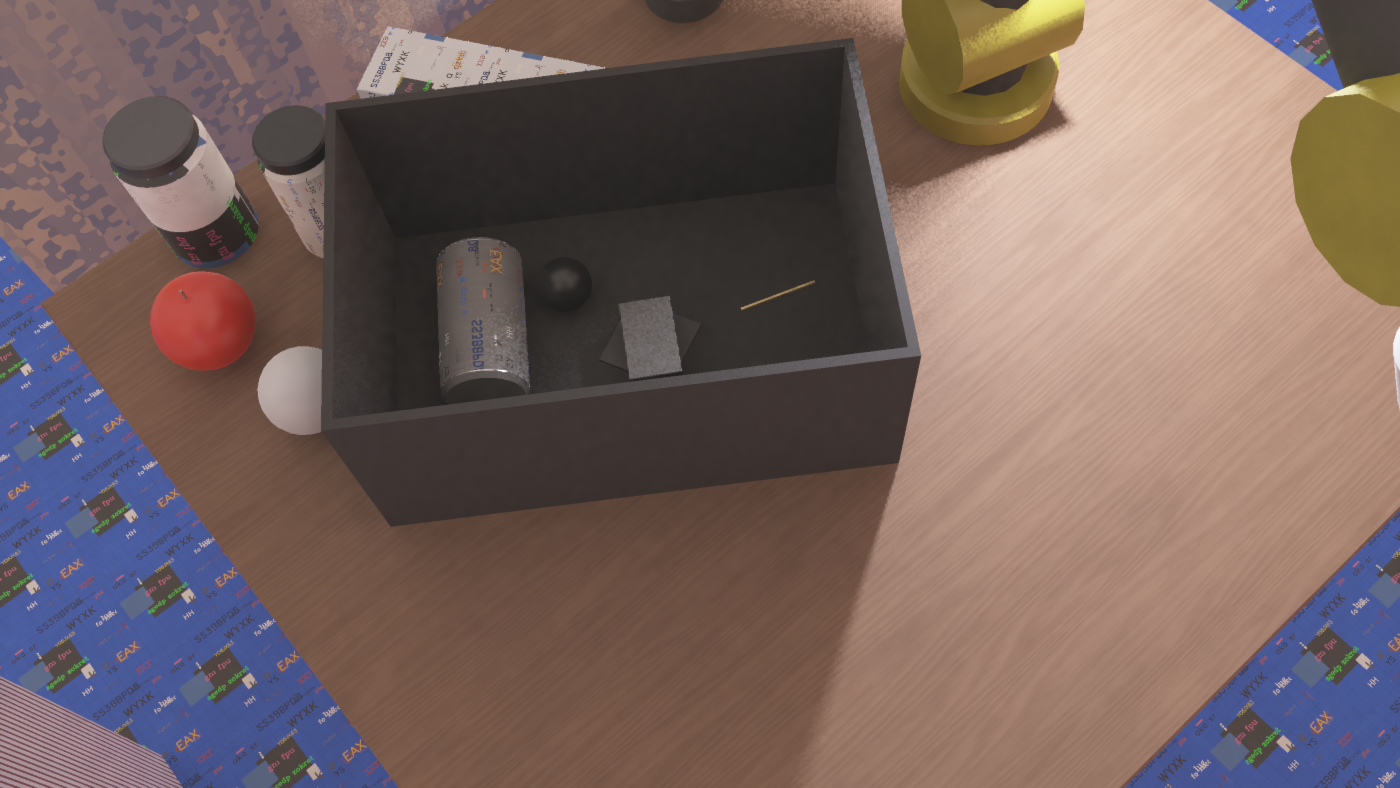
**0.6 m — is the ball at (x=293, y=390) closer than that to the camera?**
no

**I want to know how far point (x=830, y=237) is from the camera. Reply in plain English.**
Measured from the camera, point (x=830, y=237) is 1.080 m away.

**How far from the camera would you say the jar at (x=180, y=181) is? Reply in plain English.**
Looking through the camera, the jar at (x=180, y=181) is about 0.997 m away.

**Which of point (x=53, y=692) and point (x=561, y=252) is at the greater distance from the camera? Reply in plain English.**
Looking at point (x=53, y=692) and point (x=561, y=252), the one further back is point (x=53, y=692).

